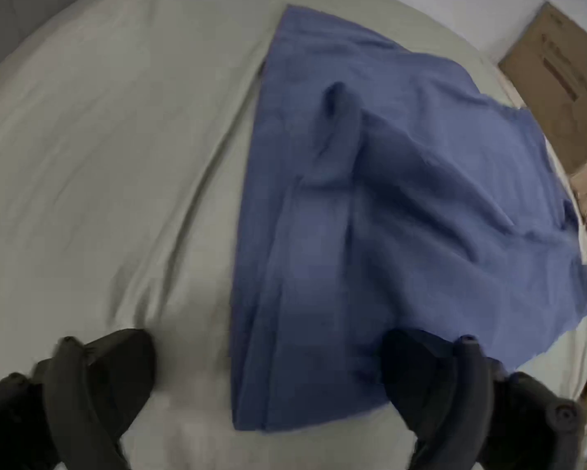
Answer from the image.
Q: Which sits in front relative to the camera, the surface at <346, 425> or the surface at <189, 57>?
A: surface at <346, 425>
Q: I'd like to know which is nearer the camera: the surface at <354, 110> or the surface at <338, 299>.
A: surface at <338, 299>
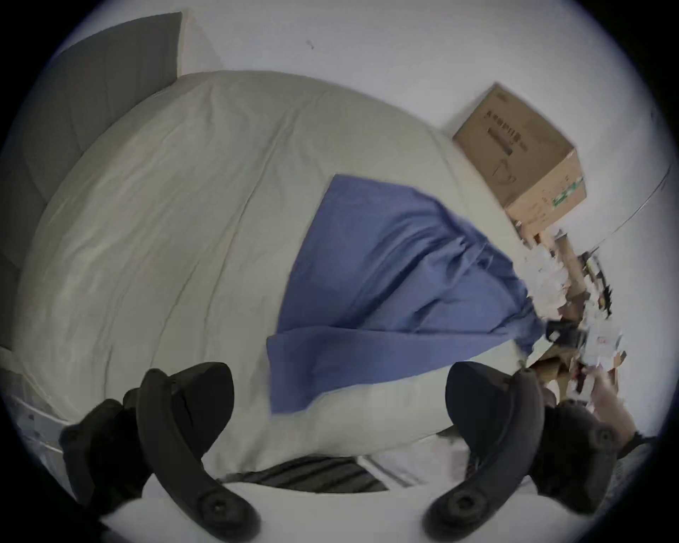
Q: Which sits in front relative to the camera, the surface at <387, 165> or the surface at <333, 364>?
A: surface at <333, 364>
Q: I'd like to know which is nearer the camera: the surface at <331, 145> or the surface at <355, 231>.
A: surface at <355, 231>
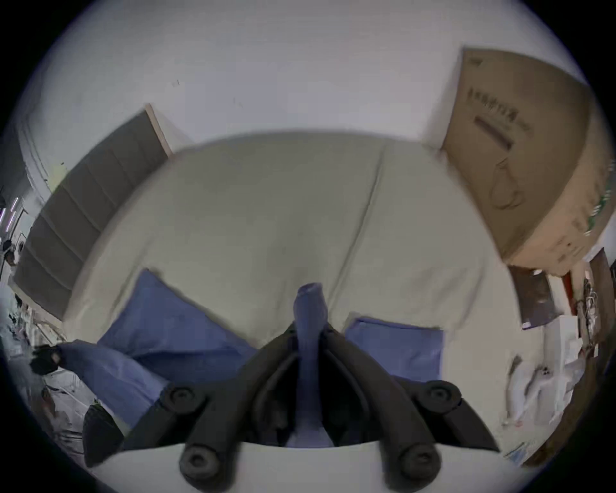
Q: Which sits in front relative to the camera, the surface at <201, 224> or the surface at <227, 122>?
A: surface at <201, 224>
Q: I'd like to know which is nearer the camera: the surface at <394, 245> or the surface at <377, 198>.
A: surface at <394, 245>
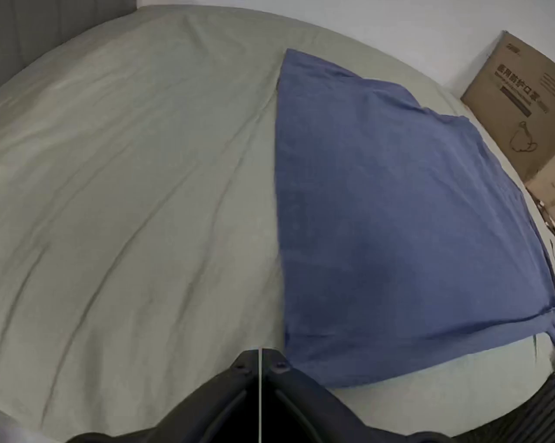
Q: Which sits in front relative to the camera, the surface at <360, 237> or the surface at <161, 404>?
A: surface at <161, 404>
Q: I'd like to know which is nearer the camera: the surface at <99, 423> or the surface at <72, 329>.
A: surface at <99, 423>
